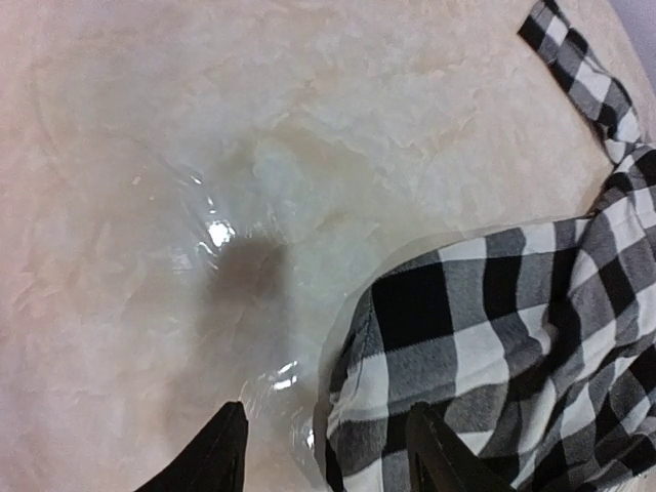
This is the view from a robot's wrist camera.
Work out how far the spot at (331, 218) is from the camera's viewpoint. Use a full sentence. The spot at (331, 218) lies at roughly 19 cm from the camera.
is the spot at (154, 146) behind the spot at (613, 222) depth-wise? No.
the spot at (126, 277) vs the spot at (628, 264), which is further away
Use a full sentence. Of the spot at (126, 277) and the spot at (628, 264), the more distant from the viewpoint is the spot at (628, 264).
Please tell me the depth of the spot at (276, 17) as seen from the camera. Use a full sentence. In camera coordinates, the spot at (276, 17) has a depth of 18 cm.
